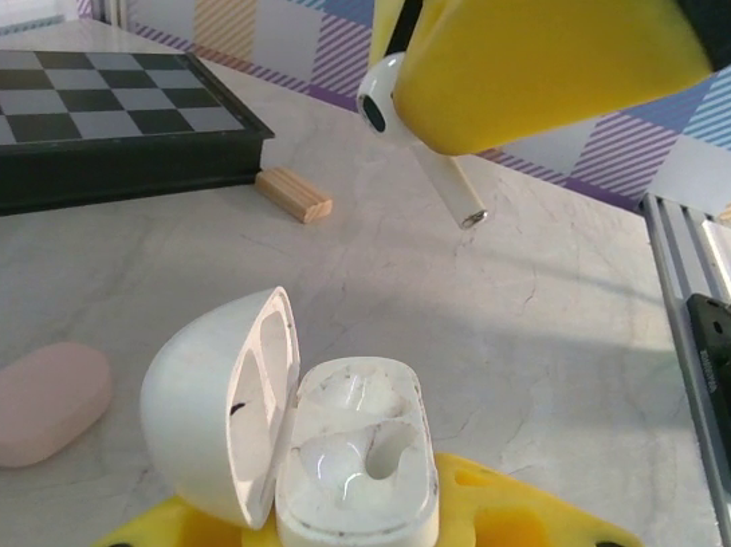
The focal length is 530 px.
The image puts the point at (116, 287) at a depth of 313 millimeters.
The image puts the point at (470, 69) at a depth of 74 millimeters.
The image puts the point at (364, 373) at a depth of 91 millimeters.
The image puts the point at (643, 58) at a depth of 67 millimeters.
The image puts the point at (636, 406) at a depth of 339 millimeters.
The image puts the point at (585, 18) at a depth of 65 millimeters.
